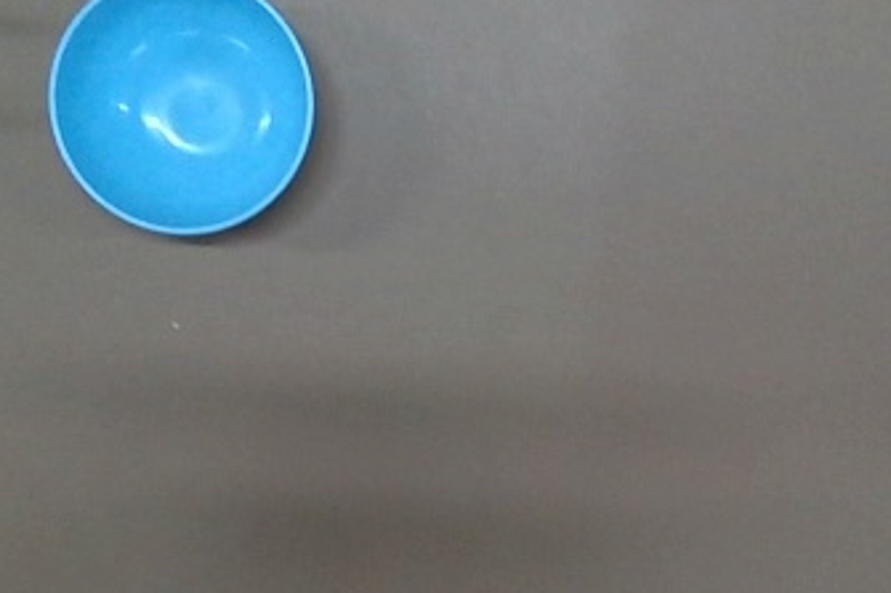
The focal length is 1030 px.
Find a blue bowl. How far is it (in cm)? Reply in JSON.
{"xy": [179, 94], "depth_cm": 56.4}
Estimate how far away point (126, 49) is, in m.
0.547
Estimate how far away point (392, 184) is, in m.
0.588
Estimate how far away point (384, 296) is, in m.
0.595
